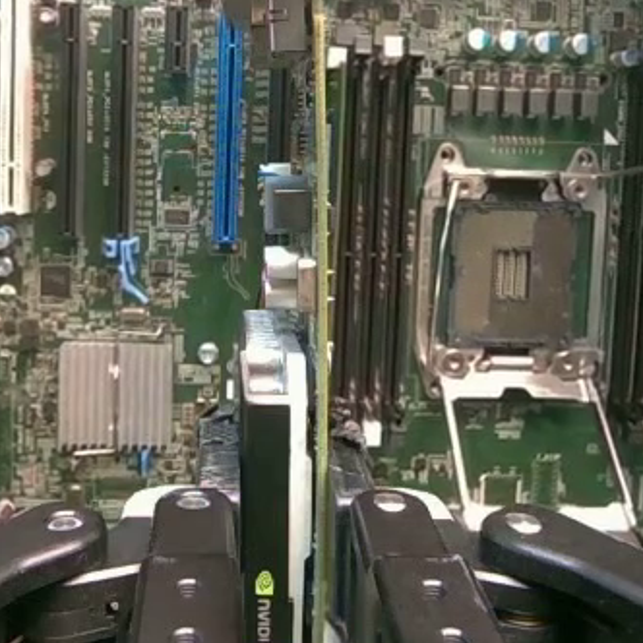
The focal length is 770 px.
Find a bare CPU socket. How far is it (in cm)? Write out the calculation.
Position in the image: (510, 270)
Opposite edges: (515, 345), (518, 208)
Size in the image = √((518 − 515)² + (345 − 208)²) = 137 px
True size ≈ 5.6 cm
Distance from the camera = focal length × true size / size in the image = 770 × 5.6 / 137 = 31.5 cm
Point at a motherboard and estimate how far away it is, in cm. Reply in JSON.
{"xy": [148, 241], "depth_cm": 30.3}
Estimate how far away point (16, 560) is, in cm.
9.0
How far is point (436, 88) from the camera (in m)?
0.302
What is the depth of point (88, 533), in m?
0.097
